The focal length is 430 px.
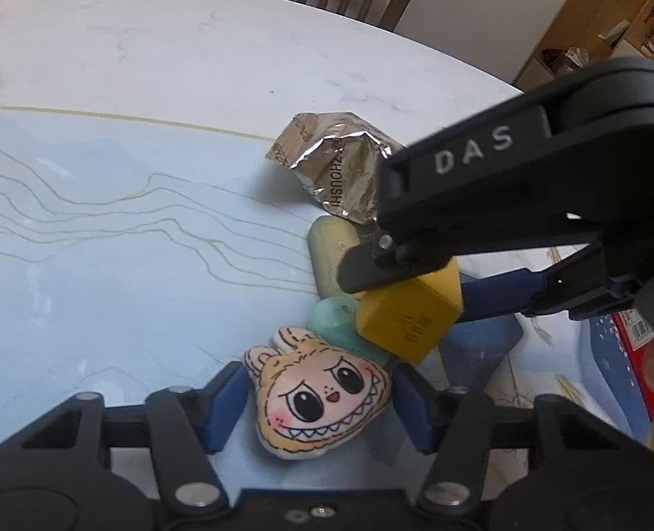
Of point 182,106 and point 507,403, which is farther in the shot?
point 182,106

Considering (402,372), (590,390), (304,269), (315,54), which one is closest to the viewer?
(402,372)

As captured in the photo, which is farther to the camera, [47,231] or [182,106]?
[182,106]

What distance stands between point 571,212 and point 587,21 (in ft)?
10.642

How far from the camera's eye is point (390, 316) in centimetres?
15.8

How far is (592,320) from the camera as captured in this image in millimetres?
283

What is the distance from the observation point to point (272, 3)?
0.429 meters

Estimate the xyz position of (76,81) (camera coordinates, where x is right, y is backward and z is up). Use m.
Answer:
(-0.177, -0.242, 0.132)

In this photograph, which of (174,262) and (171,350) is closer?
(171,350)

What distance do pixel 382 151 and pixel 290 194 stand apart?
0.060 metres

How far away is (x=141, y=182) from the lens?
210 millimetres

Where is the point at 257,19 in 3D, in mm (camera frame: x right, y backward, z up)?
(-72, -386, 257)

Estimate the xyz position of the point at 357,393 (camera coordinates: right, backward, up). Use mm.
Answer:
(11, -142, -44)

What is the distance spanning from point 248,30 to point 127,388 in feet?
1.155

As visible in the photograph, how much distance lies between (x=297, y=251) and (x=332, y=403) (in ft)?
0.325

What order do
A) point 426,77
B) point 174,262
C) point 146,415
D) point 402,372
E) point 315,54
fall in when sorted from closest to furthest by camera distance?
point 146,415
point 402,372
point 174,262
point 315,54
point 426,77

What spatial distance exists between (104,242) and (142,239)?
0.062 ft

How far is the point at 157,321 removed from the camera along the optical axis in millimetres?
169

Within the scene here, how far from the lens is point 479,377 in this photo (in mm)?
211

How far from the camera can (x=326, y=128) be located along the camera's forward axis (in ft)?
0.741

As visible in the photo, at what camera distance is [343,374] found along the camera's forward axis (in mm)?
146

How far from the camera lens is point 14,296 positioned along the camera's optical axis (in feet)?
0.484

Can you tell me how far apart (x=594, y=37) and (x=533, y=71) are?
0.572 m
